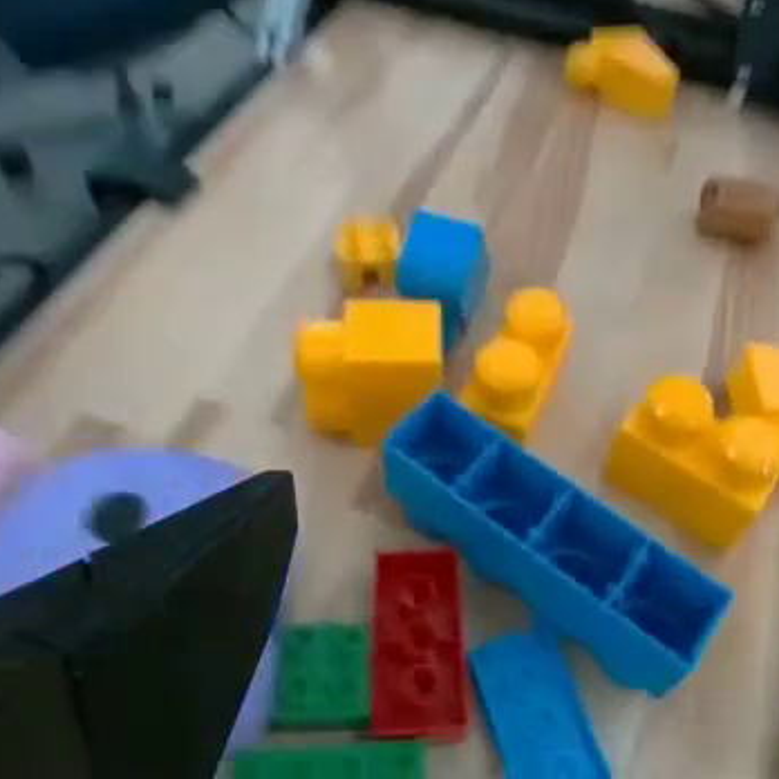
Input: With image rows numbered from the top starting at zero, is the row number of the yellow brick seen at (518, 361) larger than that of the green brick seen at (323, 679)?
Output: no
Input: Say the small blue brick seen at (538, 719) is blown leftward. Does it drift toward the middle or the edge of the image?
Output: the middle
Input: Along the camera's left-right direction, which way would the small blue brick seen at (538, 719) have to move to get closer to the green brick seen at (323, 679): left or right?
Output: left
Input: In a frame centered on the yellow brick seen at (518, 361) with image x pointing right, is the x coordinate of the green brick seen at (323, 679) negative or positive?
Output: negative
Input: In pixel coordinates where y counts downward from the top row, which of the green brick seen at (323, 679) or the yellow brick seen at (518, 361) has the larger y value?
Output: the green brick
